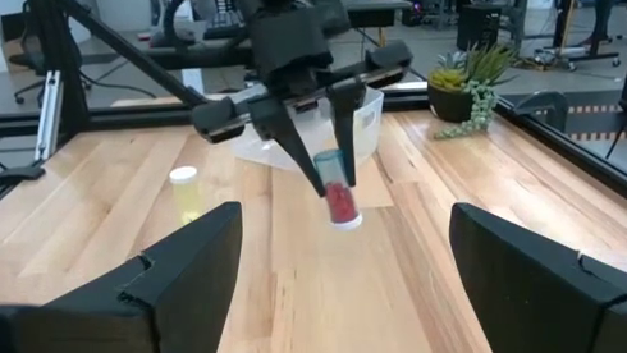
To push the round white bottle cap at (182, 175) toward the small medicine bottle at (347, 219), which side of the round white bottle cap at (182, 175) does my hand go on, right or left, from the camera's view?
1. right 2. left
2
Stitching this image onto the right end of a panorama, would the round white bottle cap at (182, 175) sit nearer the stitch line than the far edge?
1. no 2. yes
2
